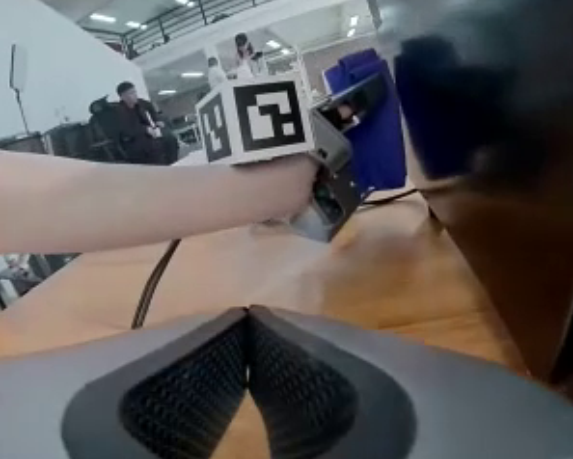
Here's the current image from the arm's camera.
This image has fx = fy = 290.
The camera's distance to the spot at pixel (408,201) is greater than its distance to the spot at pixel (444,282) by 15 centimeters.
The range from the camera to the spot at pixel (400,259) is 29 centimeters.
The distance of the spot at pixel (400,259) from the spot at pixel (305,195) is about 12 centimeters.
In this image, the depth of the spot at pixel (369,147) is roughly 31 centimeters.
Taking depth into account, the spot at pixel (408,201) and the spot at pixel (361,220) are 7 centimeters apart.
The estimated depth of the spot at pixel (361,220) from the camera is 38 centimeters.
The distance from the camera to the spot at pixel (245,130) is 21 centimeters.
